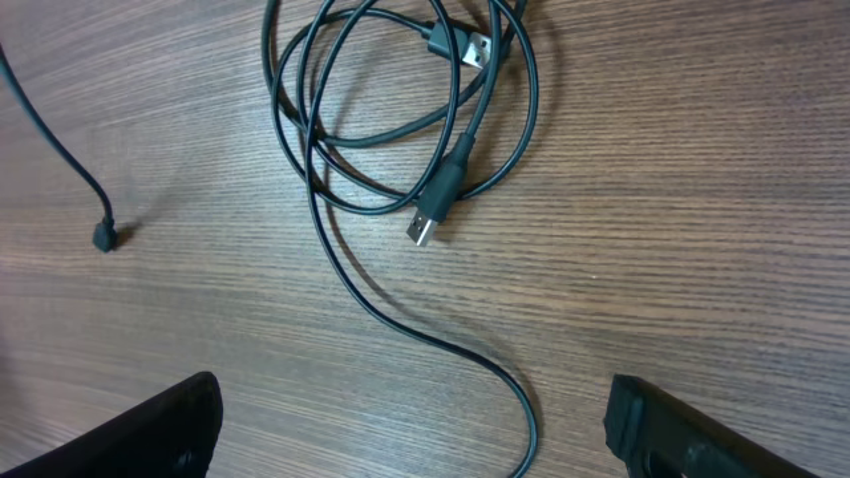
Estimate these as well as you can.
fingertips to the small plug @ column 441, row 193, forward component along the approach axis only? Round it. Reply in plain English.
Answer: The fingertips would draw even with the small plug @ column 441, row 193 after a forward move of 0.09 m.
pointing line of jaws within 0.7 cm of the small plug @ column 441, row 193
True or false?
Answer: false
